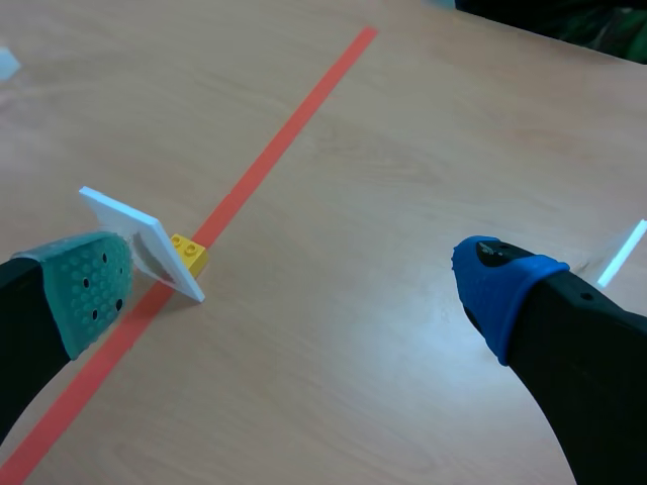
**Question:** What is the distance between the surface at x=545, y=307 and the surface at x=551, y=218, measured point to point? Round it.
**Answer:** 0.34 meters

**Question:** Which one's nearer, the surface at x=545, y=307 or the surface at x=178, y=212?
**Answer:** The surface at x=545, y=307

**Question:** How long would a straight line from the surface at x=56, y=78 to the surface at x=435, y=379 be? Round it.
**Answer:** 0.54 meters

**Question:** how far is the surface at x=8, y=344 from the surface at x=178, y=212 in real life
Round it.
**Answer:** 0.32 meters

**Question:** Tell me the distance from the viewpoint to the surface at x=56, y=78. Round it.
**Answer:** 0.47 meters

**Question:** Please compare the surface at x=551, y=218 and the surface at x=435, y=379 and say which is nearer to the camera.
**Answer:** The surface at x=435, y=379

